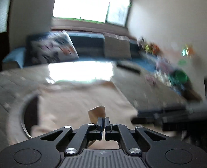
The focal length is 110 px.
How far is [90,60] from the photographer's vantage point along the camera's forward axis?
5.644ft

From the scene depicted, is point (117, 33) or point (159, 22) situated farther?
point (117, 33)

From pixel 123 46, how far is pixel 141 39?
705 millimetres

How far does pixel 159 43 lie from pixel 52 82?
95.04 inches

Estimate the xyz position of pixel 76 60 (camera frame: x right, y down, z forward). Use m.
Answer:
(-0.392, -0.354, 1.574)

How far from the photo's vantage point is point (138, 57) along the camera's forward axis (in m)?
2.425

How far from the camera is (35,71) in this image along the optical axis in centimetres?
44.5

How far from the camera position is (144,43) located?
96.86 inches

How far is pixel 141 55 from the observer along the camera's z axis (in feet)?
7.730

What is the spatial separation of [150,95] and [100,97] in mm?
235

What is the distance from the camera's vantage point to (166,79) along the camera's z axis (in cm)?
152.3

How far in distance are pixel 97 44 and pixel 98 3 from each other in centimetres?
141.0

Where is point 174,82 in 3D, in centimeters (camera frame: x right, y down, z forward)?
(109.0, -5.2, 143.6)

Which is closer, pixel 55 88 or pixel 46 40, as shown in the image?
pixel 55 88

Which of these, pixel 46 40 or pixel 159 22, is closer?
pixel 46 40

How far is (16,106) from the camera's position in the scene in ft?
0.817

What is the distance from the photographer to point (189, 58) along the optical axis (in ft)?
4.825
